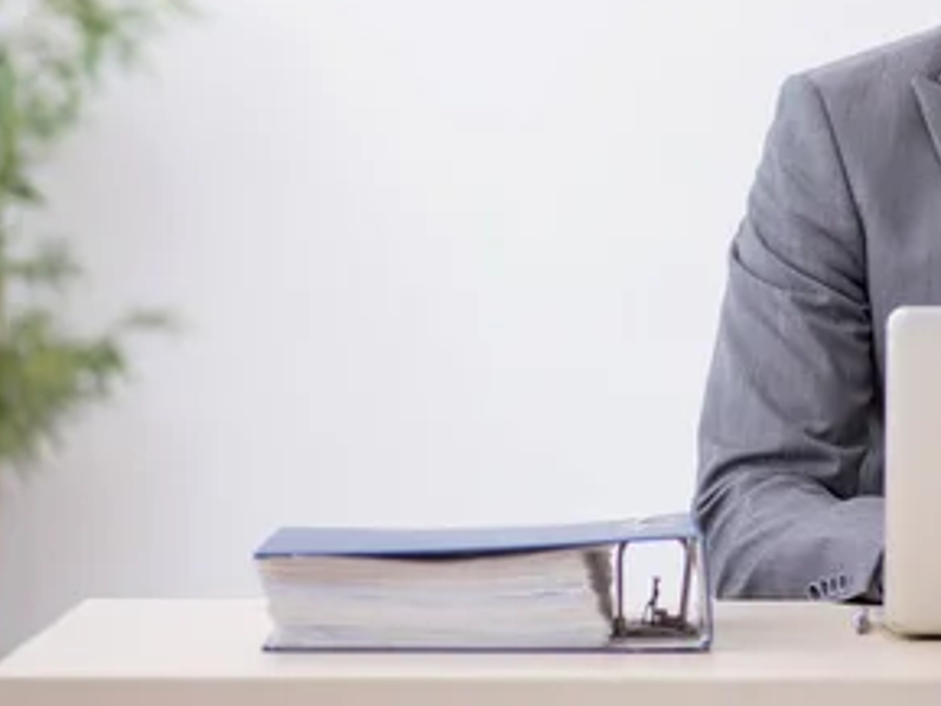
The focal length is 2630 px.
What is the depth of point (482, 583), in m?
1.820
